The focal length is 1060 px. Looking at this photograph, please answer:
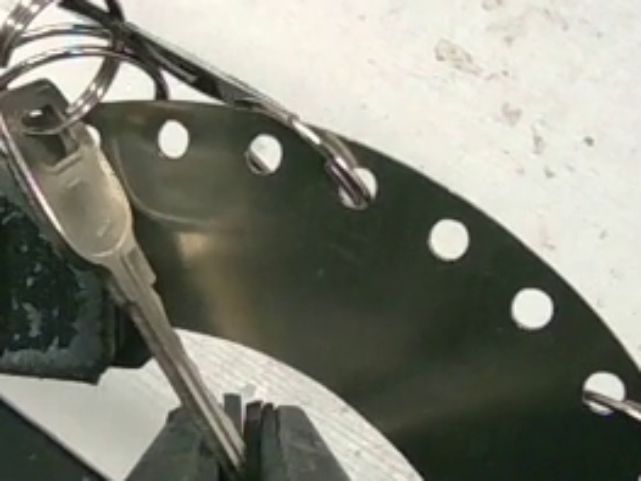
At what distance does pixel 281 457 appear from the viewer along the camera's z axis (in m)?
0.12

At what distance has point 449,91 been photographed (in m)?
0.45

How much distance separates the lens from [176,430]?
0.412 feet

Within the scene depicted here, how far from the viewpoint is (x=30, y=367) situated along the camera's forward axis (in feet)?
0.40

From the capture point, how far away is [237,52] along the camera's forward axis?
45.9 centimetres

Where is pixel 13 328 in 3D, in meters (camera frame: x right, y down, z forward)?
(-0.036, 0.010, 0.121)

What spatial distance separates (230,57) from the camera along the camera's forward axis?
458 millimetres

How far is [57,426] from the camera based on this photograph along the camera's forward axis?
394 millimetres

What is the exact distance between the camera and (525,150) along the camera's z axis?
43.9 centimetres

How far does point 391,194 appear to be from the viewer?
0.396ft

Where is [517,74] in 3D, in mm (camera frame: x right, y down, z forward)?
(82, -69, 453)
